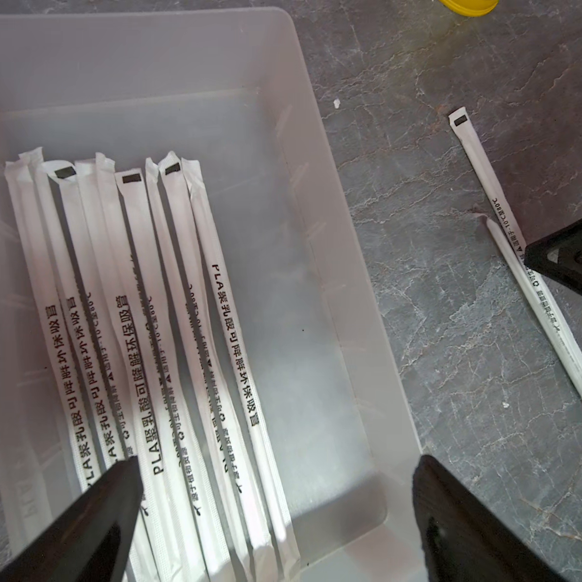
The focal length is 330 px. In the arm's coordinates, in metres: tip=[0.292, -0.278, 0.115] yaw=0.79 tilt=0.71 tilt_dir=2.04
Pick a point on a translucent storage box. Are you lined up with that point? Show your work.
Translucent storage box: pixel (195, 83)
Going straight down, the gripper lands at: (231, 417)
Gap right in the picture ≈ -0.029 m
Gap up in the picture ≈ 0.192 m
Picture right, in the arm's axes = (cos(yaw), sin(yaw)) = (cos(0.79), sin(0.79)) = (0.704, 0.710)
Picture up, in the arm's axes = (-sin(yaw), cos(yaw)) = (-0.710, 0.704)
Move = gap right × picture right + gap up × picture up = -0.029 × (0.704, 0.710) + 0.192 × (-0.710, 0.704) = (-0.157, 0.115) m
New position = tip + move = (0.292, -0.278) + (-0.157, 0.115) = (0.135, -0.163) m
Distance to move = √((-0.157)² + 0.115²) = 0.195 m
Lined up (within 0.02 m)? 0.195 ≥ 0.02, so no
